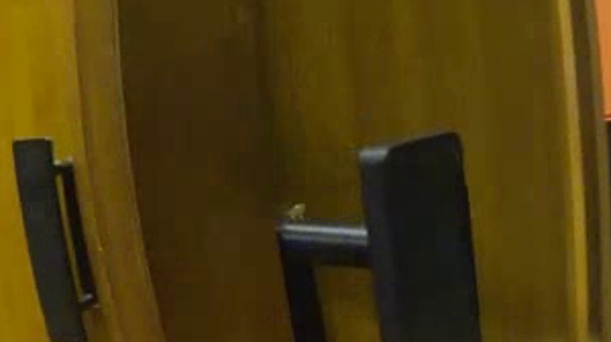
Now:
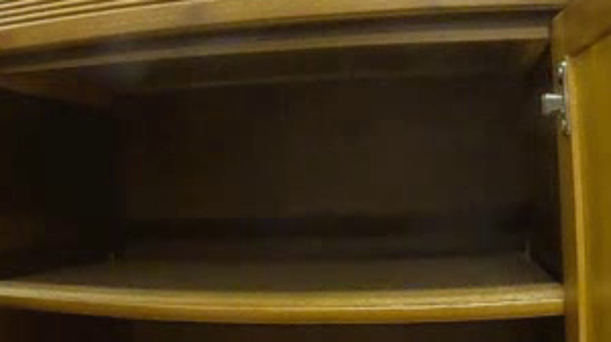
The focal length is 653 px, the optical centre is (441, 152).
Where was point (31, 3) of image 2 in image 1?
out of view
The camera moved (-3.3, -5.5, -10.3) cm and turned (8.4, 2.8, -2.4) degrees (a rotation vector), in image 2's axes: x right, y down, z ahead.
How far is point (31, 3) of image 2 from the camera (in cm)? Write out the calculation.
Same point in image 1: out of view, so can't triangulate
Depth by eye ≈ 46.3 cm
